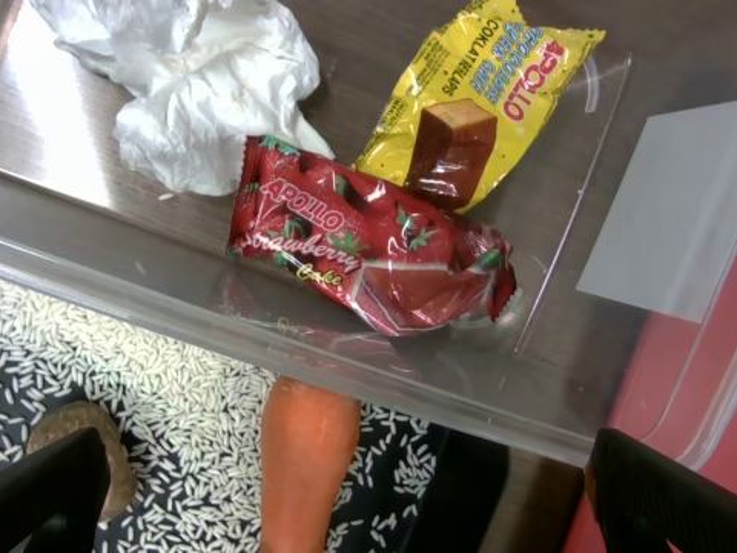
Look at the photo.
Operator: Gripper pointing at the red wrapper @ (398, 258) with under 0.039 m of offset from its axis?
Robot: yes
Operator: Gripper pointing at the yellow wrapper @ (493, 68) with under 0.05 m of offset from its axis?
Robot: no
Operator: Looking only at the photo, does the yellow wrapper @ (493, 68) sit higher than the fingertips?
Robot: yes
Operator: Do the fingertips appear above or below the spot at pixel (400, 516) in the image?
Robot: above
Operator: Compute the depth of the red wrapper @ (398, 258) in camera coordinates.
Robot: 0.187 m
